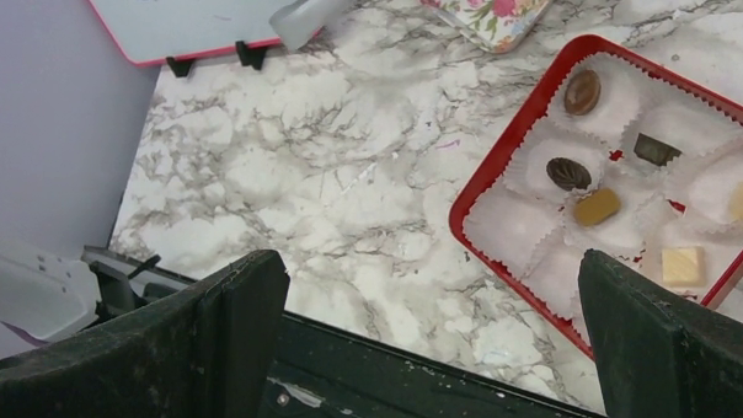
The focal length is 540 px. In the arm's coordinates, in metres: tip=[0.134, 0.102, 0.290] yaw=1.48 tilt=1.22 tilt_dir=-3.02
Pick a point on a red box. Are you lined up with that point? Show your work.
Red box: at (588, 44)
Where the gripper would land if it went straight down: (641, 318)
Error right in the picture ≈ -0.007 m
Error up in the picture ≈ 0.198 m
Picture right, in the arm's axes = (cos(yaw), sin(yaw)) = (cos(1.48), sin(1.48)) = (0.091, 0.996)
Picture up, in the arm's axes = (-sin(yaw), cos(yaw)) = (-0.996, 0.091)
Move = error right × picture right + error up × picture up = -0.007 × (0.091, 0.996) + 0.198 × (-0.996, 0.091) = (-0.198, 0.011) m
Goal = tip + move = (0.134, 0.102) + (-0.198, 0.011) = (-0.064, 0.113) m
Length of the move = √((-0.198)² + 0.011²) = 0.198 m
Lined up (within 0.02 m)? 0.198 ≥ 0.02, so no
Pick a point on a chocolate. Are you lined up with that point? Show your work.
Chocolate: at (584, 86)
Where the gripper would land if it went straight down: (641, 318)
Error right in the picture ≈ -0.019 m
Error up in the picture ≈ 0.178 m
Picture right, in the arm's axes = (cos(yaw), sin(yaw)) = (cos(1.48), sin(1.48)) = (0.091, 0.996)
Picture up, in the arm's axes = (-sin(yaw), cos(yaw)) = (-0.996, 0.091)
Move = error right × picture right + error up × picture up = -0.019 × (0.091, 0.996) + 0.178 × (-0.996, 0.091) = (-0.179, -0.003) m
Goal = tip + move = (0.134, 0.102) + (-0.179, -0.003) = (-0.045, 0.099) m
Length of the move = √((-0.179)² + (-0.003)²) = 0.179 m
Lined up (within 0.02 m)? 0.179 ≥ 0.02, so no
